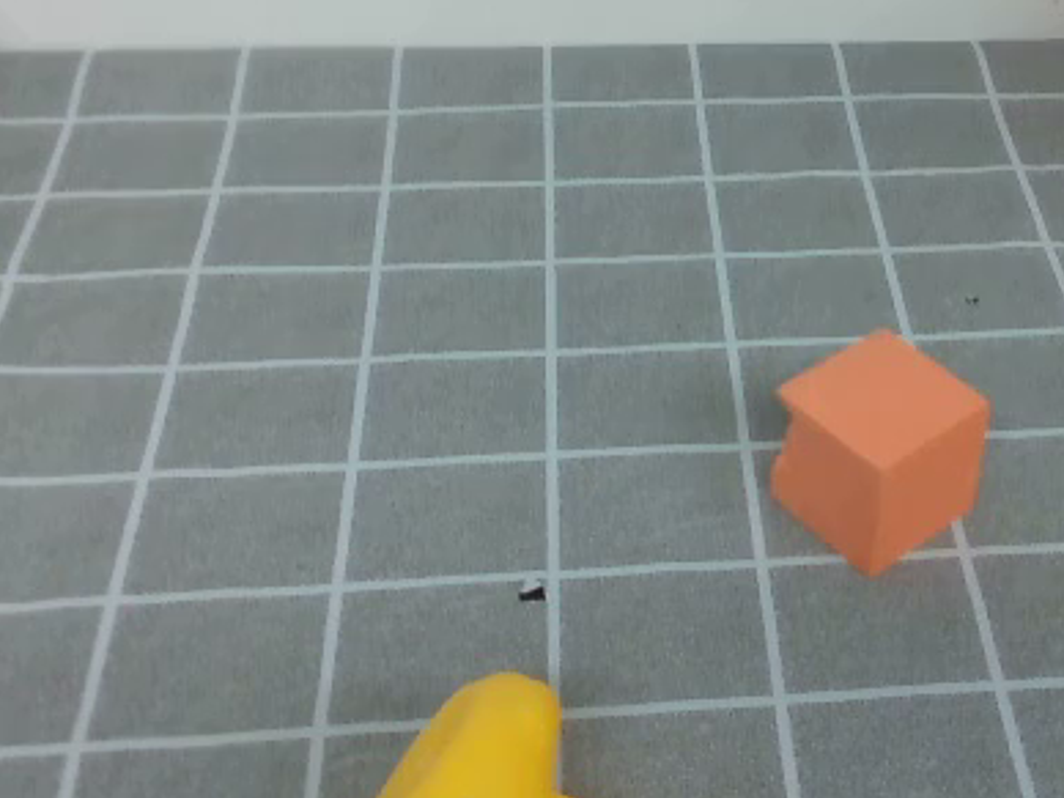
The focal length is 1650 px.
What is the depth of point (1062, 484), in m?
0.41
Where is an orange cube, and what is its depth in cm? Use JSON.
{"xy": [876, 473], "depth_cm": 36.6}
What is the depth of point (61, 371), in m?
0.43
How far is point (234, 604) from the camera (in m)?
0.38
